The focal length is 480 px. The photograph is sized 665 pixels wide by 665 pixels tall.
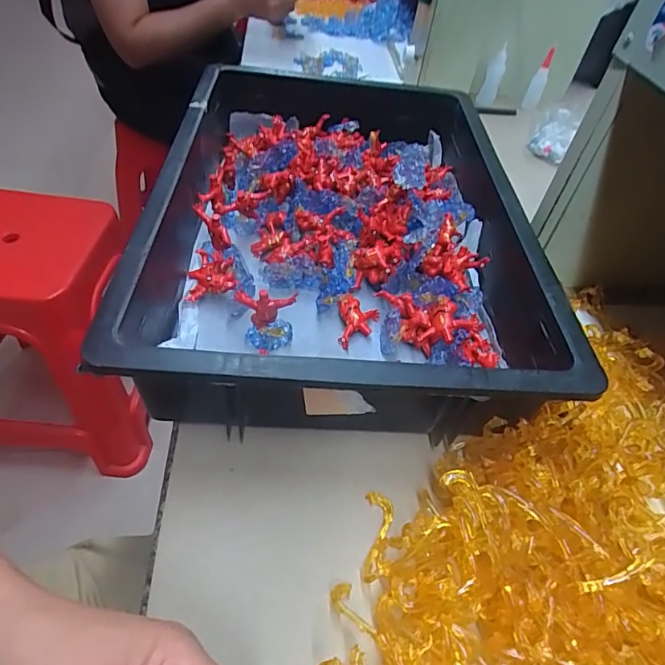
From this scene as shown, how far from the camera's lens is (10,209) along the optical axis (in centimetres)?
107.4

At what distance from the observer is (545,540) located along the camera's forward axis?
269mm

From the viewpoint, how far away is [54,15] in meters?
1.295

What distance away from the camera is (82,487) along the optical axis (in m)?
1.064

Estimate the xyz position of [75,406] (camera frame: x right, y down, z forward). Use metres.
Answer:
(-0.501, 0.145, 0.932)

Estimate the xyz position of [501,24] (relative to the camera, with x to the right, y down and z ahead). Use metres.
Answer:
(0.252, -0.459, 0.714)

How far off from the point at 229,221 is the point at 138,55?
2.820 feet

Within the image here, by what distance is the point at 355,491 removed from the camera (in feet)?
1.063

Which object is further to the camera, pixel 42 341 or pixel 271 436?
pixel 42 341

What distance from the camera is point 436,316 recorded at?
0.381m

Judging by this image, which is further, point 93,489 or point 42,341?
point 93,489

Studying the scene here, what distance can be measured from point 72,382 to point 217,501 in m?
0.704

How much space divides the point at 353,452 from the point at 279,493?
0.060 m

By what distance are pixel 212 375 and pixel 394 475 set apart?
5.91 inches

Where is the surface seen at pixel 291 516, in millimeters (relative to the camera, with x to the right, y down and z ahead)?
(-26, 119, 309)

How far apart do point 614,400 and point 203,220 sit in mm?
373

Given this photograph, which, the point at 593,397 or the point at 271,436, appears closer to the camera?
the point at 593,397

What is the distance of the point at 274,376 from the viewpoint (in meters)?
0.270

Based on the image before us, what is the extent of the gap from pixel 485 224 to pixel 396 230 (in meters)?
0.086

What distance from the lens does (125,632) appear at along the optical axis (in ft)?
0.671

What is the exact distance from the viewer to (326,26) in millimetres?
964

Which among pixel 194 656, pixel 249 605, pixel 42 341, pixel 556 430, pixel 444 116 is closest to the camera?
pixel 194 656

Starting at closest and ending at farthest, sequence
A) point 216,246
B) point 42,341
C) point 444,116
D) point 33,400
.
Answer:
point 216,246 → point 444,116 → point 42,341 → point 33,400
